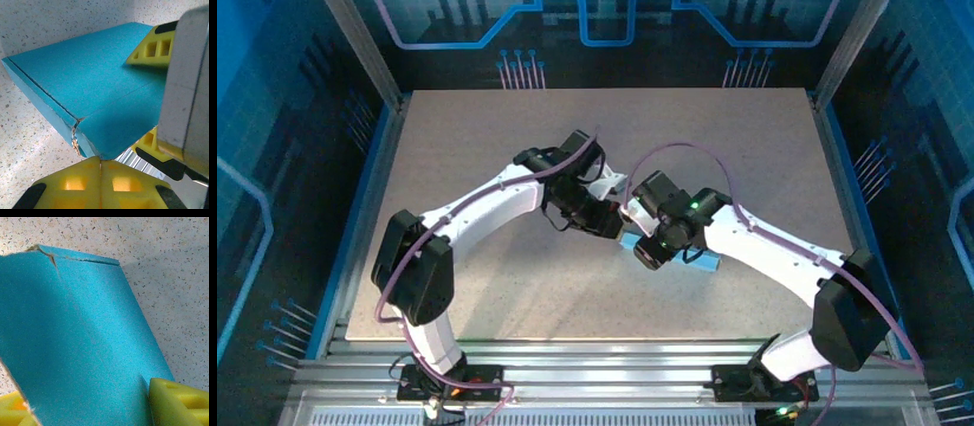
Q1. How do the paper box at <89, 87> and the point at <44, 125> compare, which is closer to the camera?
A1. The paper box at <89, 87>.

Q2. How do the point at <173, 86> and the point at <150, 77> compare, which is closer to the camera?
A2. The point at <173, 86>.

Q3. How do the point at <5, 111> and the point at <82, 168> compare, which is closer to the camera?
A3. The point at <82, 168>.

